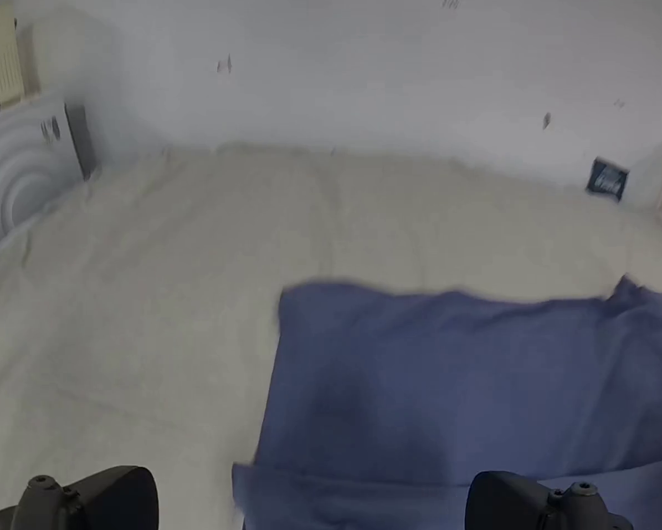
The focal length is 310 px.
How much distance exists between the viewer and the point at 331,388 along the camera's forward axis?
0.225 metres

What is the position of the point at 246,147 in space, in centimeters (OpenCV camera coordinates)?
(-23.7, -34.4, 86.1)

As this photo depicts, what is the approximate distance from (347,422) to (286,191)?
429mm

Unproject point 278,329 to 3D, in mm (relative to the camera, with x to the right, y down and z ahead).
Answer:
(-47, 57, 275)

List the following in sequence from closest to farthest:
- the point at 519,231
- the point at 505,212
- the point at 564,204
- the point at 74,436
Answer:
1. the point at 74,436
2. the point at 519,231
3. the point at 505,212
4. the point at 564,204

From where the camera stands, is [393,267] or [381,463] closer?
[381,463]

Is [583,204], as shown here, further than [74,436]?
Yes

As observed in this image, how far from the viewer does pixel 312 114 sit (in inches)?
35.10

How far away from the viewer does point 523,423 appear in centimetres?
20.0

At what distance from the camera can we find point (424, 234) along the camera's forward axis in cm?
42.5

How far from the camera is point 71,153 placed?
0.855 metres

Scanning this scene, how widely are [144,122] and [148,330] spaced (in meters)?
1.002

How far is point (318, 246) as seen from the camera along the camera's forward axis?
0.387 metres

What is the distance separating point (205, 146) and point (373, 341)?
3.180 ft

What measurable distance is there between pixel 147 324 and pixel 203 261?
0.110 meters

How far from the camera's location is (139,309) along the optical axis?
29.4 cm

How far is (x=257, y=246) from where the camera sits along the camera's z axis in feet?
1.269

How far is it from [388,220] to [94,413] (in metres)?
0.424

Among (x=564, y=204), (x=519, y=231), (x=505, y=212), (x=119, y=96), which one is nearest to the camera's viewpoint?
(x=519, y=231)

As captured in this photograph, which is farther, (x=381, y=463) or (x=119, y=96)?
(x=119, y=96)

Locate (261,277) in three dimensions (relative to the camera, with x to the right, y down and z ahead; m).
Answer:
(-0.075, 0.013, 0.337)

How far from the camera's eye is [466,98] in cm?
79.8

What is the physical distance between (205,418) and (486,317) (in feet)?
0.902
